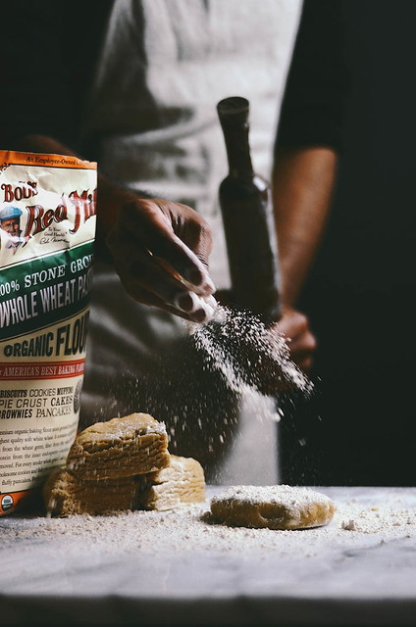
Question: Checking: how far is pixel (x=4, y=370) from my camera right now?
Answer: 35.7 in

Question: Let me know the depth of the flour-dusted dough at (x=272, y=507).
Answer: 33.8 in

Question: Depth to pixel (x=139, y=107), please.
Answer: 45.7 in

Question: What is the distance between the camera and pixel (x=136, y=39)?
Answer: 45.4 in

